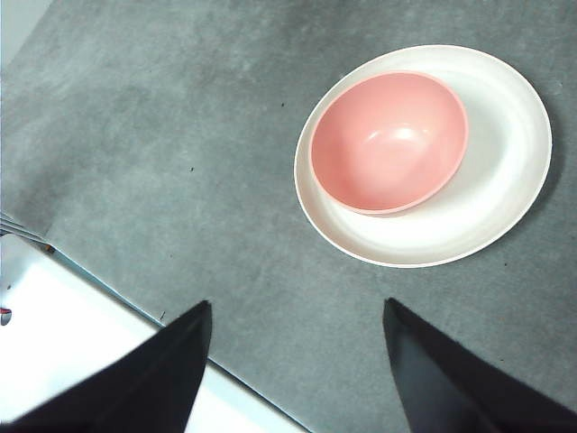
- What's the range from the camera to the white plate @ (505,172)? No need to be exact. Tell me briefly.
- About 322 millimetres.
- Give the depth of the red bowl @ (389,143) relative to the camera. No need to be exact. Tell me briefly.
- Approximately 374 millimetres.
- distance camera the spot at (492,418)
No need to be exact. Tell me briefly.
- Roughly 66 millimetres.
